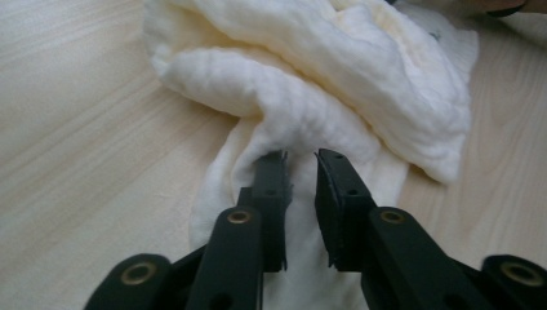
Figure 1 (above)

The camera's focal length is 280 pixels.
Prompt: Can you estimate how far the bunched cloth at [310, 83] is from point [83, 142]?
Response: 9.1 cm

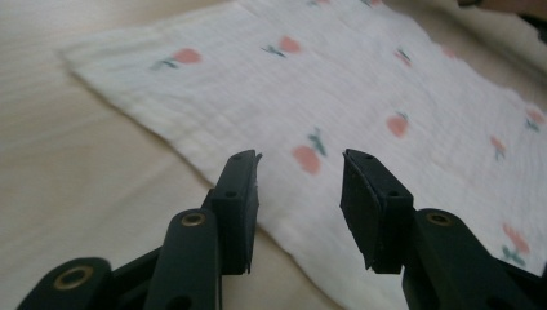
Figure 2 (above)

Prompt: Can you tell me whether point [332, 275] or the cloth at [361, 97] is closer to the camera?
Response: Point [332, 275]

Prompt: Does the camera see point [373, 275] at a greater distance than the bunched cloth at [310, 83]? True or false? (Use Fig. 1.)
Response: False

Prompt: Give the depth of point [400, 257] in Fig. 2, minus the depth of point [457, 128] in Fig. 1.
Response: -5.0 cm

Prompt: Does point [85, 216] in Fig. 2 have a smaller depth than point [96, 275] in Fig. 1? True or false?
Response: False

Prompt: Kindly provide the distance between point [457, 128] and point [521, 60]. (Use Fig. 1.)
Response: 15.3 cm

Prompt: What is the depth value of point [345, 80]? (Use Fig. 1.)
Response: 10.2 cm

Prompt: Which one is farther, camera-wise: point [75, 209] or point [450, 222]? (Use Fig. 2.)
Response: Point [75, 209]

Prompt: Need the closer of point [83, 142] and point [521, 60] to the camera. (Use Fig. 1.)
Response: Point [83, 142]

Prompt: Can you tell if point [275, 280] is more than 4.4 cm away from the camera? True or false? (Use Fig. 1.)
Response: True

